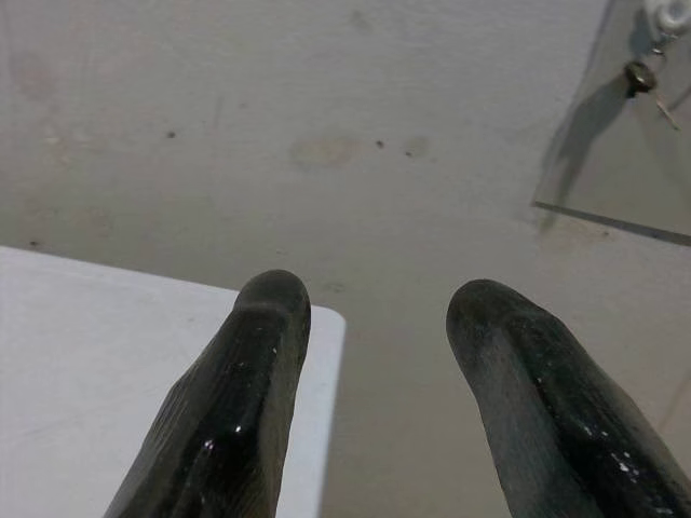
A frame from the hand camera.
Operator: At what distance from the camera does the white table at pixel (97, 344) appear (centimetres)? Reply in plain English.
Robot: Roughly 32.4 centimetres.
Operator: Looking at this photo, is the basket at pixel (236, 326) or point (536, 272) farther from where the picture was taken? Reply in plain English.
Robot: I can't find the basket in this picture.
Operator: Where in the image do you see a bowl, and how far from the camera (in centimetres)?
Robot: I can't find the bowl in this picture.
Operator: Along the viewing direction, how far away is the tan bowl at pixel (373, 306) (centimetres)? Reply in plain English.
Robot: This photo doesn't show any tan bowl.
